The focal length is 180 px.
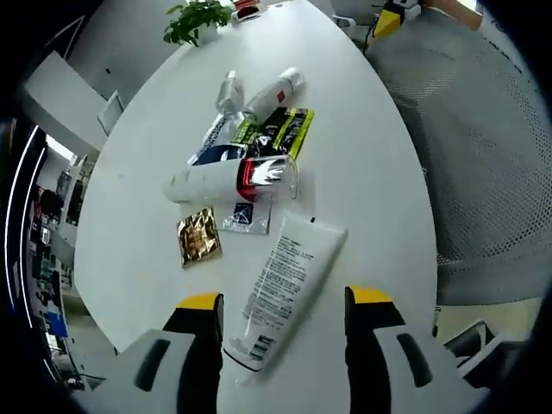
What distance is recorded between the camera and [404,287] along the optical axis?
126 millimetres

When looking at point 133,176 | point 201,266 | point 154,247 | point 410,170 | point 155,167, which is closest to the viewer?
point 410,170

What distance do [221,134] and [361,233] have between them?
228mm

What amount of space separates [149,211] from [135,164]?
183mm

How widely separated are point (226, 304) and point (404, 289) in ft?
0.584

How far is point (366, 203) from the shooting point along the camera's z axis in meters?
0.162

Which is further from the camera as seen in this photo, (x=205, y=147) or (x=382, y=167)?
(x=205, y=147)

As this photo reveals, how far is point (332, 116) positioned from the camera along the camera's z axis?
0.679 ft

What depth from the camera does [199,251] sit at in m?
0.195

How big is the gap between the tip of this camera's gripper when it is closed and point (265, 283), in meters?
0.026

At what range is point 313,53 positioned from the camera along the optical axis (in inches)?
11.00

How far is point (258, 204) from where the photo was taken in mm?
192

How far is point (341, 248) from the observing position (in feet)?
0.513

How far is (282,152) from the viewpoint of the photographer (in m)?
0.204

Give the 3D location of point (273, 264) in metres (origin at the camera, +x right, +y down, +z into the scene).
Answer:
(-0.005, 0.049, 0.149)

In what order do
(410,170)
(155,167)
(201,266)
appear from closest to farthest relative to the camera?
(410,170)
(201,266)
(155,167)

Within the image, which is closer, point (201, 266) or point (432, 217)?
point (432, 217)

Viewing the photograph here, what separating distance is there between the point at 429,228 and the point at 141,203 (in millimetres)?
423

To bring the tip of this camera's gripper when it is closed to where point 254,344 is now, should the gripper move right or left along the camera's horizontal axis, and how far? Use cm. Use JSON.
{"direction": "left", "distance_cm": 1.9}

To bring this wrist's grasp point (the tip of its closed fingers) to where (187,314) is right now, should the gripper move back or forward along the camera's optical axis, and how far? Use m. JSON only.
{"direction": "back", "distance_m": 0.050}

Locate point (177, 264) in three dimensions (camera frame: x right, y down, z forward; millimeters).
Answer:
(-132, 74, 199)

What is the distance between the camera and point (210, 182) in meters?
0.174

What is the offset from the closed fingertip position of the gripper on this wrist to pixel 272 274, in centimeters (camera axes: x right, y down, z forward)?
(-0.4, 0.7, 2.1)

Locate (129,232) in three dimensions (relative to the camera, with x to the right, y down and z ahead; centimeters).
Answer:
(-28.2, 4.9, 25.3)

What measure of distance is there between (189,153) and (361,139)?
9.92 inches

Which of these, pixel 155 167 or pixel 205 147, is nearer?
pixel 205 147

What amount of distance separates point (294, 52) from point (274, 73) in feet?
0.347
